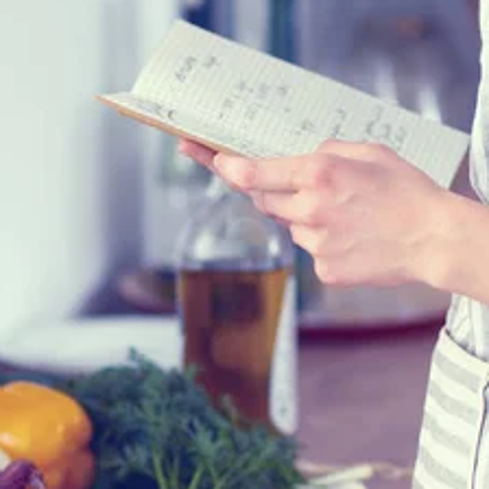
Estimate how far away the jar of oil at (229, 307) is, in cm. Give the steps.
Edges: (232, 189), (239, 413)
Actual span ≈ 19.1 cm
Span in the image = √((239 − 232)² + (413 − 189)²) = 224 px
Focal length ≈ 3440 px
Distance from the camera = focal length × actual span / span in the image = 3440 × 19.1 / 224 = 293.3 cm
